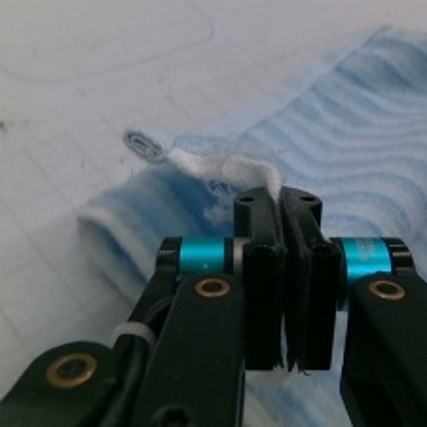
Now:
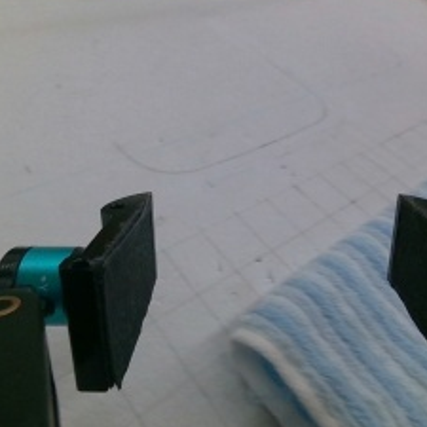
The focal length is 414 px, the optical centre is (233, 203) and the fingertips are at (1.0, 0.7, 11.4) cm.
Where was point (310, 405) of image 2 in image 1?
[144, 265]
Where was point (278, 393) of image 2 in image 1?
[116, 260]
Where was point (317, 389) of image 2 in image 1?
[150, 249]
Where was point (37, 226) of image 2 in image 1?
out of view
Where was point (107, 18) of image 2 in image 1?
out of view
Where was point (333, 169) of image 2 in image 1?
[210, 85]
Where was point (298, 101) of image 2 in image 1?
[187, 21]
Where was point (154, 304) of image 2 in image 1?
[11, 196]
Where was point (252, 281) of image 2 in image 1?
[113, 179]
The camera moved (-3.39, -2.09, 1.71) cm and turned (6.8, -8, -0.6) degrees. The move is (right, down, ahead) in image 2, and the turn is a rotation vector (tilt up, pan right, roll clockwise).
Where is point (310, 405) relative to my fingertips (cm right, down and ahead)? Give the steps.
Same point in image 1: (144, 265)
Lens distortion: small
Corrected for the turn = (144, 265) rotated by (-6.8, 8, 0.6) degrees = (201, 314)
Shift in x = 201 - 310 = -109 px
Pixels from centre = 201 - 233 = -32 px
Depth = (focal length * move right - pixels from centre * move ahead) / shift = (414 * (-3.39) - (-32) * 1.71) / (-109) = (-1403.46 - (-54.72)) / (-109) = -1348.74 / (-109) = 12.4 cm
Right of the camera = (x - centre x) * depth / focal length = (310 - 233) * 12.4 / 414 = 2.3 cm
Down from the camera = (y - centre y) * depth / focal length = (405 - 203) * 12.4 / 414 = 6.1 cm
From the fingertips = (right, down, depth) - fingertips = (2.3, 6.1, 12.4) - (1.0, 0.7, 11.4) = (1.3, 5.4, 1.0) cm
Between the fingers? no
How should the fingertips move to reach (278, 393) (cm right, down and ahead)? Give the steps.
Same point in image 1: (116, 260)
Lens distortion: small
Corrected for the turn = (116, 260) rotated by (-6.8, 8, 0.6) degrees = (174, 308)
Shift in x = 174 - 278 = -104 px
Pixels from centre = 174 - 233 = -59 px
Depth = (focal length * move right - pixels from centre * move ahead) / shift = (414 * (-3.39) - (-59) * 1.71) / (-104) = (-1403.46 - (-100.89)) / (-104) = -1302.57 / (-104) = 12.5 cm
Right of the camera = (x - centre x) * depth / focal length = (278 - 233) * 12.5 / 414 = 1.4 cm
Down from the camera = (y - centre y) * depth / focal length = (393 - 203) * 12.5 / 414 = 5.7 cm
From the fingertips = (right, down, depth) - fingertips = (1.4, 5.7, 12.5) - (1.0, 0.7, 11.4) = (0.4, 5.0, 1.1) cm
Between the fingers? no
